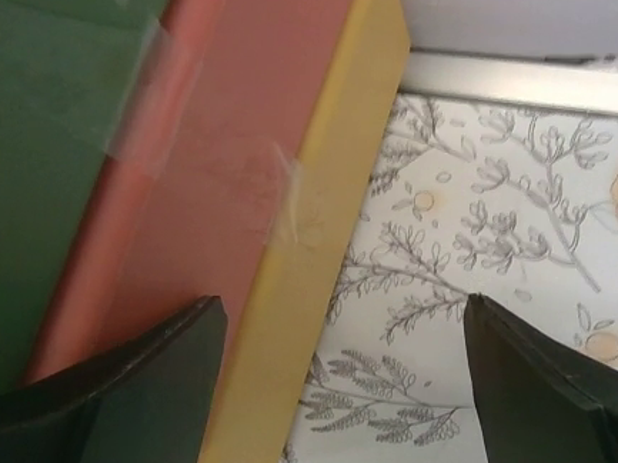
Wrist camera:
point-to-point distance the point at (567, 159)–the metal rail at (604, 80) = 0.043 metres
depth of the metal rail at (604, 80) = 0.240 metres
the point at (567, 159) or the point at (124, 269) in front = the point at (124, 269)
